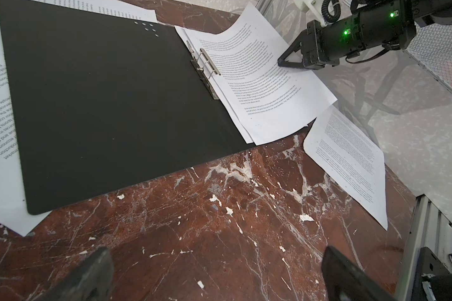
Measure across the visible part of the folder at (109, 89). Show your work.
True size ≈ 27.0 cm
Endpoints: (12, 104), (204, 76)
Size in pixels = √((204 - 12)² + (104 - 76)²) = 194 px
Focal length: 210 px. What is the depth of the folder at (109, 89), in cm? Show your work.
Distance from the camera = focal length × true size / size in pixels = 210 × 27.0 / 194 = 29.2 cm
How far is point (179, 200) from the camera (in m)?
0.242
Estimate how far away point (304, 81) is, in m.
0.435
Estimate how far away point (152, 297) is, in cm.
18.2
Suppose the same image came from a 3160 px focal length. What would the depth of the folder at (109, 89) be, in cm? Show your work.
Distance from the camera = focal length × true size / size in pixels = 3160 × 27.0 / 194 = 439.8 cm
